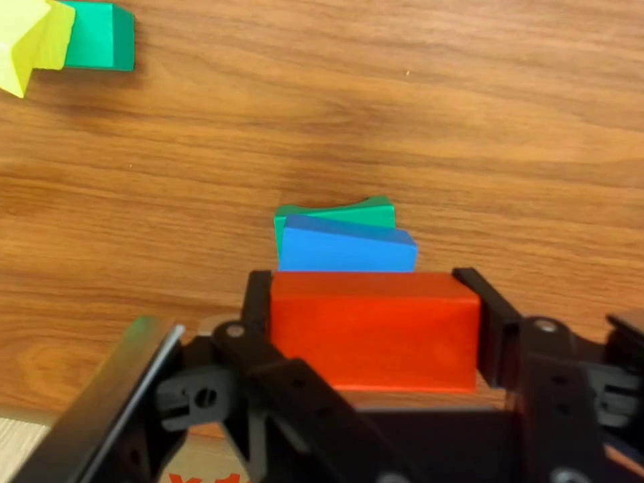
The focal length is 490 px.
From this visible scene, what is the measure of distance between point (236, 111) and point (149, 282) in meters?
0.116

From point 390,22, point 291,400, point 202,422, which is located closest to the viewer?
point 291,400

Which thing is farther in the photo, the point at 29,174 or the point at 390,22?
the point at 29,174

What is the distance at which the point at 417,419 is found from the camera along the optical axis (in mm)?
95

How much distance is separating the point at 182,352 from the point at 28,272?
0.232 m

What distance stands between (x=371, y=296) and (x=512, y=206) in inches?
6.51

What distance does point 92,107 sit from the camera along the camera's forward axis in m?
0.265

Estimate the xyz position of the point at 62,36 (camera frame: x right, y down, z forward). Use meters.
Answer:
(-0.118, -0.094, 0.217)

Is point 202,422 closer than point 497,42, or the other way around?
point 202,422

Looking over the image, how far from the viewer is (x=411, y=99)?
0.262 m

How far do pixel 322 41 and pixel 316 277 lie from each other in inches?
5.99

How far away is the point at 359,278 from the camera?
157 millimetres

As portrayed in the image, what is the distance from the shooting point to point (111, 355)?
4.19 inches

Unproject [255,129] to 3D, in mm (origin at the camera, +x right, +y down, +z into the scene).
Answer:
(-37, -62, 267)

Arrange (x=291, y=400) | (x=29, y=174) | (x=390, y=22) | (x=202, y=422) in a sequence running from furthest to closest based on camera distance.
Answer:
(x=29, y=174) > (x=390, y=22) > (x=202, y=422) > (x=291, y=400)

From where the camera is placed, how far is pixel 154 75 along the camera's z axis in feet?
0.854

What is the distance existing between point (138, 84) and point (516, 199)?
0.704 ft

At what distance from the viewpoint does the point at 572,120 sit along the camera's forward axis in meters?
0.264

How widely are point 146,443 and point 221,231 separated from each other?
0.642 ft

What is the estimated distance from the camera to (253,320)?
125 mm

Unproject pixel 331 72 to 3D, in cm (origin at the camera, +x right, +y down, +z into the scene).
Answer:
(0.4, -8.9, 25.9)

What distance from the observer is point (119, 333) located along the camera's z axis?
0.992 ft

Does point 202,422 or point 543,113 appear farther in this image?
point 543,113
